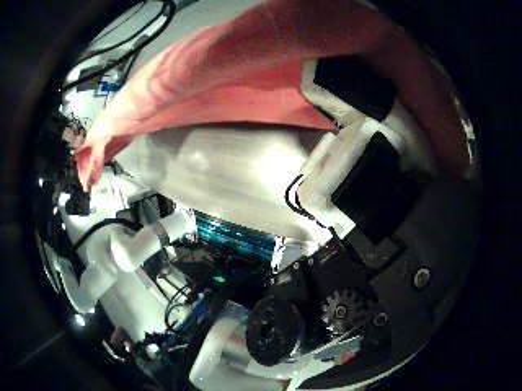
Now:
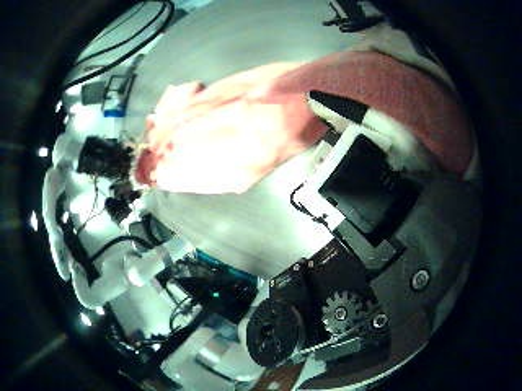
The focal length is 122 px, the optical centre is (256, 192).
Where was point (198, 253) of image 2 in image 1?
[198, 231]
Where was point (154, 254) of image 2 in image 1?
[147, 232]
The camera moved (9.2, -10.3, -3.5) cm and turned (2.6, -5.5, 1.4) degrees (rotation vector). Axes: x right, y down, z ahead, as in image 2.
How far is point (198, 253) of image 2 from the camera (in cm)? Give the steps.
In image 1: (198, 231)
Lens distortion: too large to triangulate
Depth ~ 51.5 cm
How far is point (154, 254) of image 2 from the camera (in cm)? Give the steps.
In image 1: (147, 232)
Lens distortion: too large to triangulate
Depth ~ 37.1 cm
